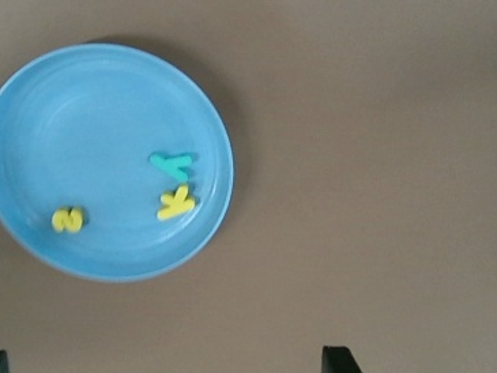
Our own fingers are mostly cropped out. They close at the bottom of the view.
The distance separating the blue plate at (41, 105) from the fingertips is 29 centimeters.
